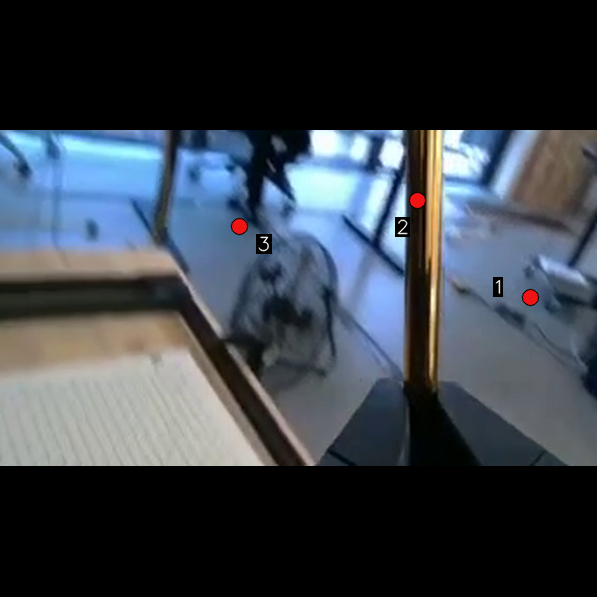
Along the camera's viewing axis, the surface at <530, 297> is 3.52 m out.
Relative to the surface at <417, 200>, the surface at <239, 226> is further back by 3.18 m.
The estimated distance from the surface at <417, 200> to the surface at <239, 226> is 3.23 m.
